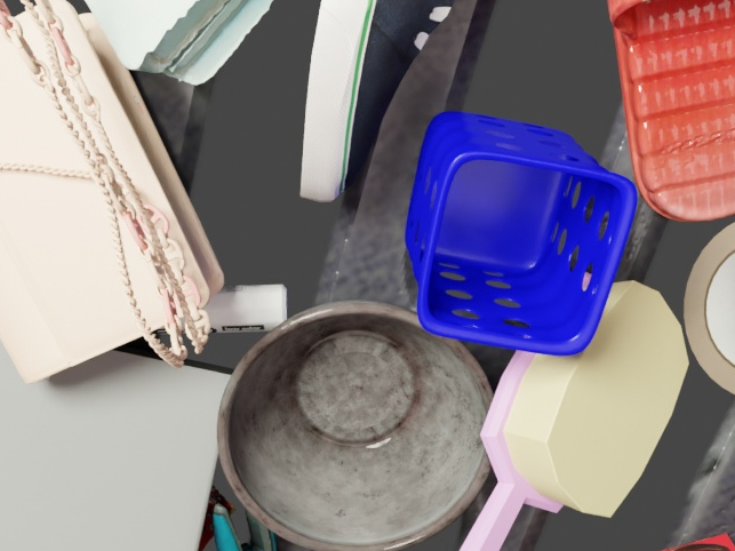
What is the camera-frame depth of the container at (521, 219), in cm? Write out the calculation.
Edges: (539, 125), (495, 347)
Actual size across the line of sight ≈ 10.8 cm
Size in pixels = √((539 - 495)² + (347 - 125)²) = 226 px
Focal length ≈ 1050 px
Depth = focal length · actual size / size in pixels = 1050 · 10.8 / 226 = 50.2 cm
